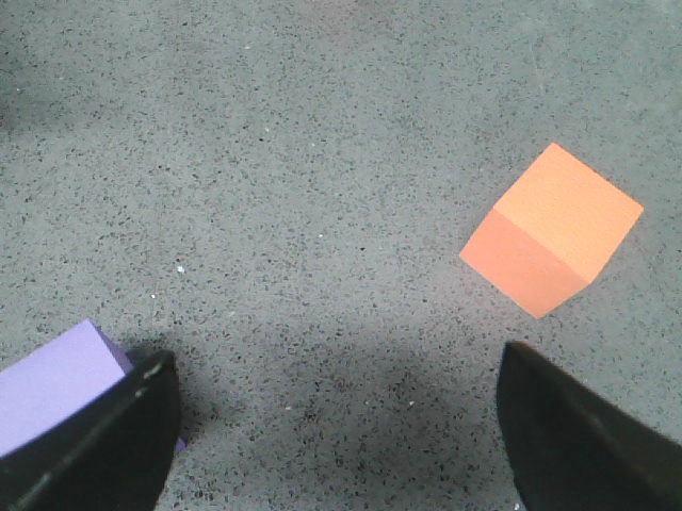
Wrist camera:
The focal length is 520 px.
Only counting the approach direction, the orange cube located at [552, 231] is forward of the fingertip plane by 6 in.
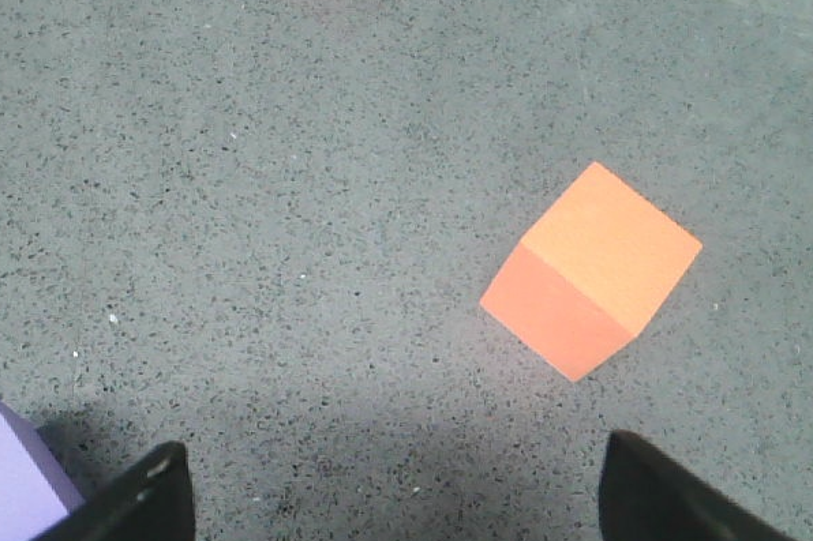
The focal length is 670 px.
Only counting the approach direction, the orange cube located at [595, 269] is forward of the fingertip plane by 7 in.
